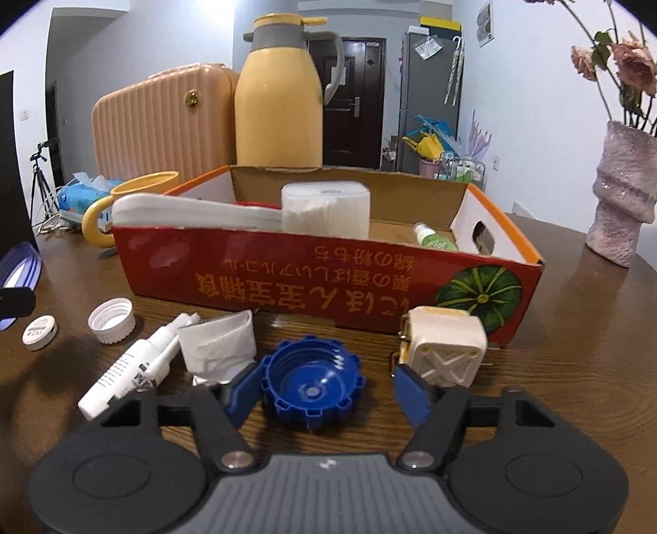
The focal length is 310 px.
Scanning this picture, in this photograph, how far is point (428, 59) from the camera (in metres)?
2.272

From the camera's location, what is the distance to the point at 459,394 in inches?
3.21

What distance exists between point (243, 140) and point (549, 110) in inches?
47.51

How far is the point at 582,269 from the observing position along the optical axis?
32.5 centimetres

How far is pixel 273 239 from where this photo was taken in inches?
7.29

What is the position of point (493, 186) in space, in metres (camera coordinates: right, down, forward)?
(0.963, -0.492, 1.590)

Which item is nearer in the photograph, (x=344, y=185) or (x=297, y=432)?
(x=297, y=432)

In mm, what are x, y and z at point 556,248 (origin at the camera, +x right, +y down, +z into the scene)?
(351, -38, 382)

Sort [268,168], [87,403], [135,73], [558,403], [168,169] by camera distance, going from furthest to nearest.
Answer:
[135,73] → [168,169] → [268,168] → [558,403] → [87,403]

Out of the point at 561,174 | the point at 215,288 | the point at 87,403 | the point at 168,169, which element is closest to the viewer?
the point at 87,403

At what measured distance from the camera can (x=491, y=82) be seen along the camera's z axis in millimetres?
1544

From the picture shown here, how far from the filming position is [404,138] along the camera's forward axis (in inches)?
102.04

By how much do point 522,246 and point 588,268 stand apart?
278 mm

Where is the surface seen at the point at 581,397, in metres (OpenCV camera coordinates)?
(0.177, 0.085, 0.146)

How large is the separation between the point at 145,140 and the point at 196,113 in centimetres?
11.4

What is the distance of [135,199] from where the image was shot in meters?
0.130

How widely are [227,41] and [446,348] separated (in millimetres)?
2952

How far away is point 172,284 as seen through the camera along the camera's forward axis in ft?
0.736

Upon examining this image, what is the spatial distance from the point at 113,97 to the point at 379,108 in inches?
169.21

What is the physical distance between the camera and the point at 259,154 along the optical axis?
430mm

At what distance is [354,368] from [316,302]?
0.225 feet

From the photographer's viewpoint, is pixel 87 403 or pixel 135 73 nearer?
pixel 87 403

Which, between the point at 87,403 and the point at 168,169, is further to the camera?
the point at 168,169
